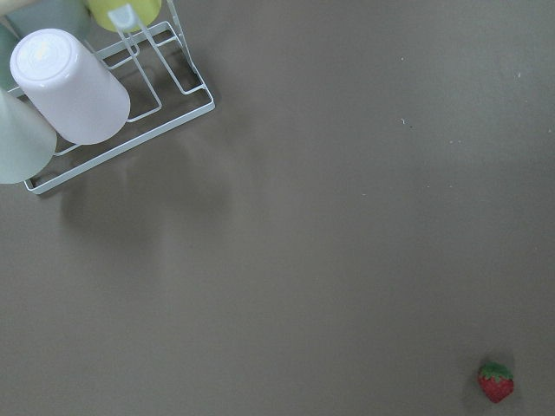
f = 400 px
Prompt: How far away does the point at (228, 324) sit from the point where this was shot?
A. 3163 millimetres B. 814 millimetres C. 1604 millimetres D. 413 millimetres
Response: D

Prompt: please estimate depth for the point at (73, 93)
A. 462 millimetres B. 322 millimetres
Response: B

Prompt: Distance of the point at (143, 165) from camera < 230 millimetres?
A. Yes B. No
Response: B

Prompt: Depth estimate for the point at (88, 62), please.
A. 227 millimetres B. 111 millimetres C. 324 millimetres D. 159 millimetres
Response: C

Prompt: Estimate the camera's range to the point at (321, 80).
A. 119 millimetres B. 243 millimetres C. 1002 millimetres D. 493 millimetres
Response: D

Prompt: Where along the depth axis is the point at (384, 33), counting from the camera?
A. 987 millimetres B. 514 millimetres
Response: B

